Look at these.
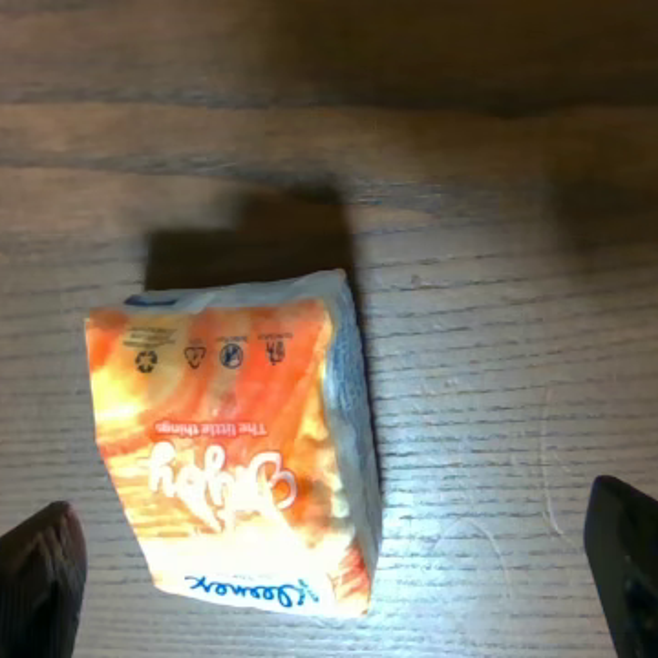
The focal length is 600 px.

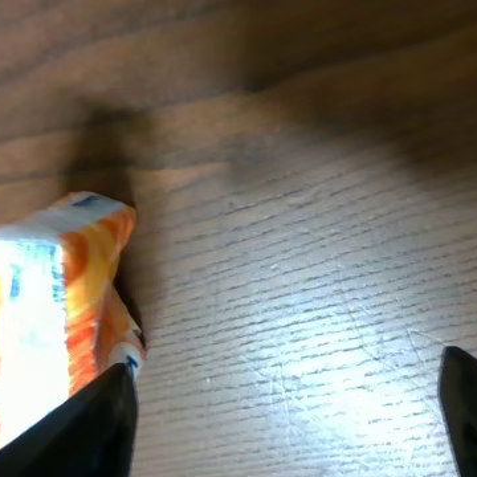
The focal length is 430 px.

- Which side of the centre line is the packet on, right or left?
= left
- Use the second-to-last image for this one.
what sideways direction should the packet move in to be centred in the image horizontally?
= right
